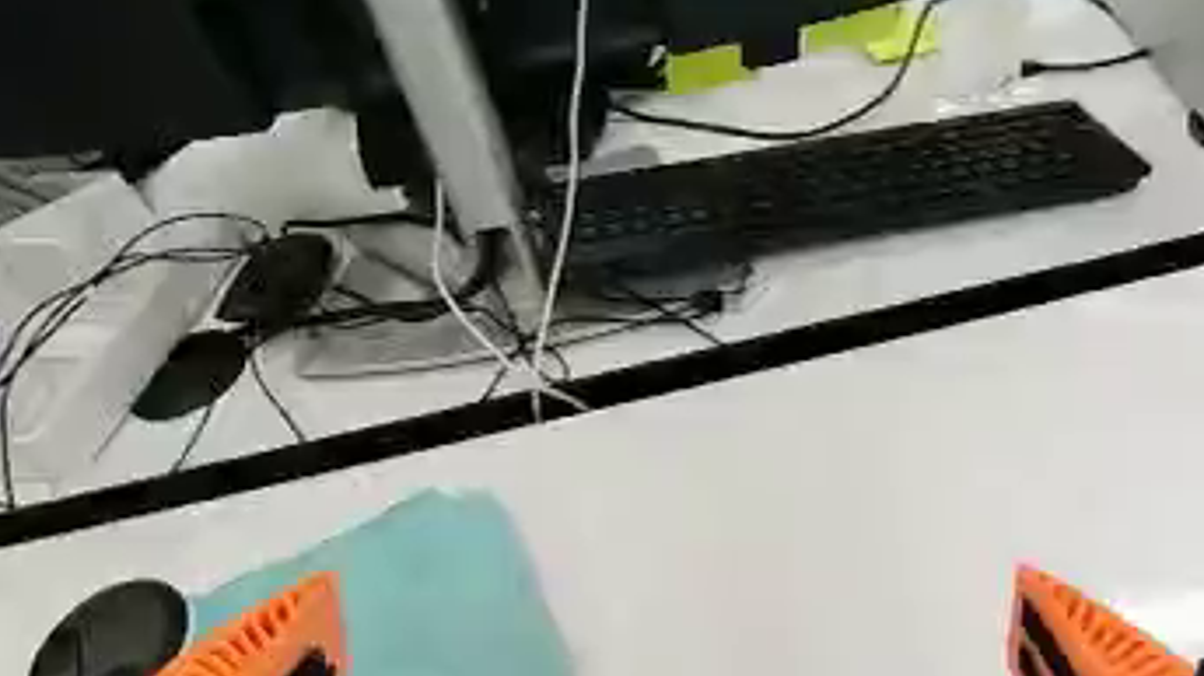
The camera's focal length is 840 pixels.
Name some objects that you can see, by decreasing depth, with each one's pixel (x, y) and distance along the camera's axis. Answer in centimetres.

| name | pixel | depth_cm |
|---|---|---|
| black computer mouse | [292, 271] | 63.7 |
| yellow sticky note | [694, 71] | 62.2 |
| black keyboard | [743, 204] | 61.0 |
| black computer mouse | [201, 366] | 60.2 |

